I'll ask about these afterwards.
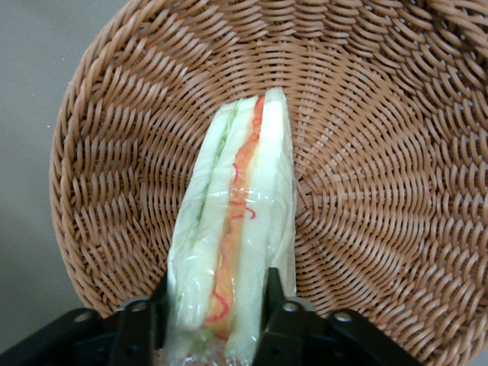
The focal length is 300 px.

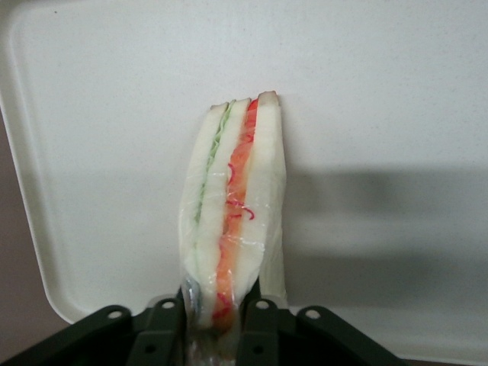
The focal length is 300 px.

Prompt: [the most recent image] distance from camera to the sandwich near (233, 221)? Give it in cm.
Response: 13.4 centimeters

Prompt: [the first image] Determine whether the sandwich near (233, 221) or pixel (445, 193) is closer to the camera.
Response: the sandwich near (233, 221)

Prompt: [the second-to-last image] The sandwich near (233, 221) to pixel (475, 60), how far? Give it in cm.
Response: 15.3 centimeters

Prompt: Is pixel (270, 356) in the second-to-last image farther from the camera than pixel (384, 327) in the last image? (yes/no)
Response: no

